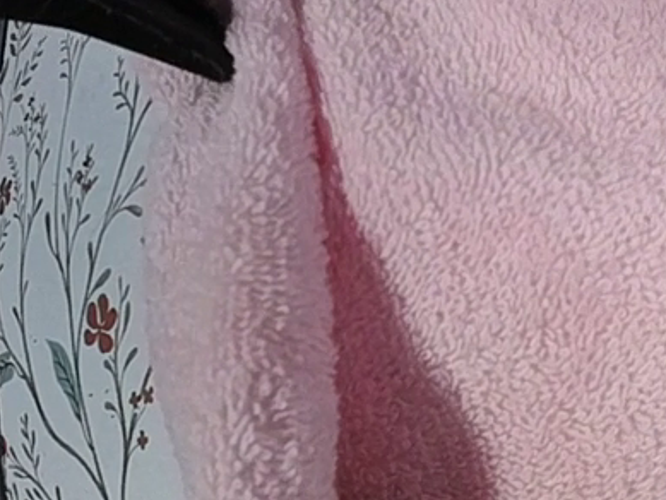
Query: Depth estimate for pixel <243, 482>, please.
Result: Around 2.6 in.
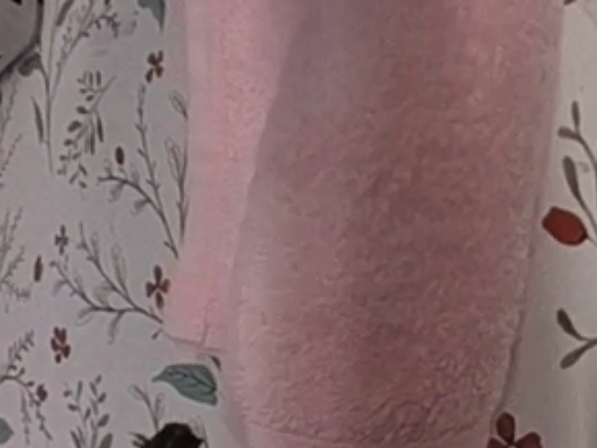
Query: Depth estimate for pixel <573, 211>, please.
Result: Around 5.9 in.
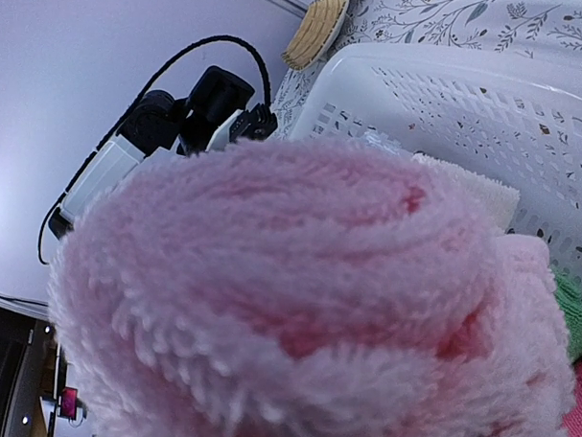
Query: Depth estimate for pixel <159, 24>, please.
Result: Around 23.1 in.
